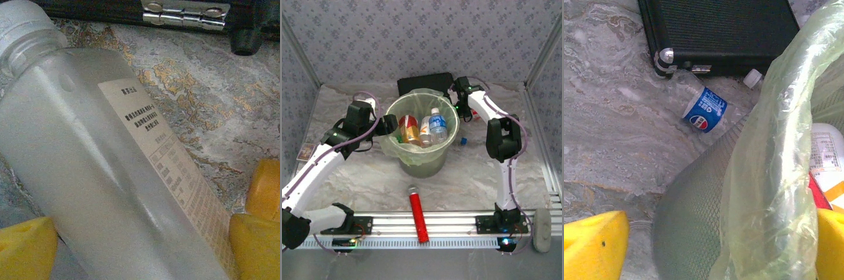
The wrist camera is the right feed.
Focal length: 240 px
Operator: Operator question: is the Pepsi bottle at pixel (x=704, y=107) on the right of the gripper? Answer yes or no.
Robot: no
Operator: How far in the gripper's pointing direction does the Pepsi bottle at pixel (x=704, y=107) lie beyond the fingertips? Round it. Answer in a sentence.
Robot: Only counting the approach direction, the Pepsi bottle at pixel (x=704, y=107) is forward of the fingertip plane by 25 cm.
